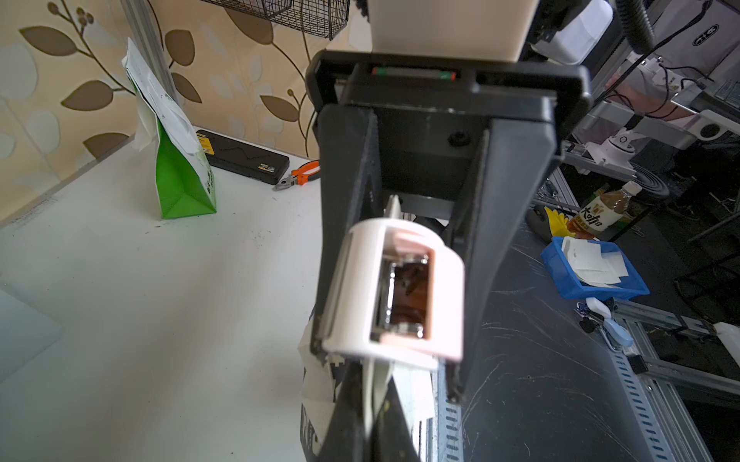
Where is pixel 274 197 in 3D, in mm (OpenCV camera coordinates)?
(-222, -73, 610)

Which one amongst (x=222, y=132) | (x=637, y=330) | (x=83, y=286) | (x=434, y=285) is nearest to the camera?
(x=434, y=285)

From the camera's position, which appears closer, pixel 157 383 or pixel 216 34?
pixel 157 383

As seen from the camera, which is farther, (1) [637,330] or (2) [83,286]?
(1) [637,330]

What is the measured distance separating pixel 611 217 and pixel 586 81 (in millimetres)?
740

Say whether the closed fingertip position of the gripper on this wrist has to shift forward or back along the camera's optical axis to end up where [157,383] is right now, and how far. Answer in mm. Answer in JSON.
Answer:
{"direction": "forward", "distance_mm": 261}

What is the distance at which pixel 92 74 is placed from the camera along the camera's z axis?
552mm

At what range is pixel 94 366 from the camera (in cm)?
35.5

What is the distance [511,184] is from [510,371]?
0.492 meters

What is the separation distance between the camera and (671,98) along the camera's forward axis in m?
0.521

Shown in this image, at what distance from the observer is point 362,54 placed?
0.352 feet

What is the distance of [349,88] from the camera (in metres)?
0.104

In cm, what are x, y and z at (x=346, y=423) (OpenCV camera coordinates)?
(-0.6, 4.6, 6.5)

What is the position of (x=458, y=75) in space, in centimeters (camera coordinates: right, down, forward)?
(3.4, -5.6, 10.0)

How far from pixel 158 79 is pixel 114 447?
76.1cm

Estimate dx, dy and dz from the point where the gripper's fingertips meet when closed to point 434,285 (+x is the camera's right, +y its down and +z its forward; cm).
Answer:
(1.8, -3.6, -2.2)

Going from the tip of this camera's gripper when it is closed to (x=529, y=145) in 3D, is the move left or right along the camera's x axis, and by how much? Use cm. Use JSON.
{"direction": "right", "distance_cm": 5.4}

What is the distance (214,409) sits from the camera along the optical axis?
1.156 feet

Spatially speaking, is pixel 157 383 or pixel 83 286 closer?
pixel 157 383

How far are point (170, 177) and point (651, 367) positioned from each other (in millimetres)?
969

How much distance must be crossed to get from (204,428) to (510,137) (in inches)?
17.91

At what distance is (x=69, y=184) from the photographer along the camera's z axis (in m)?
0.529

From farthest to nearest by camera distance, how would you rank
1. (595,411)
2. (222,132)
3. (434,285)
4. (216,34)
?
(222,132) > (216,34) > (595,411) > (434,285)

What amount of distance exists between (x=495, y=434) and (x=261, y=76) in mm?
861

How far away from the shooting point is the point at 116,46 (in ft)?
1.926

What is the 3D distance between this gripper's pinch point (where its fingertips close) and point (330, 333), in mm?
34

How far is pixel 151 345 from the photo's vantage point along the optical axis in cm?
38.2
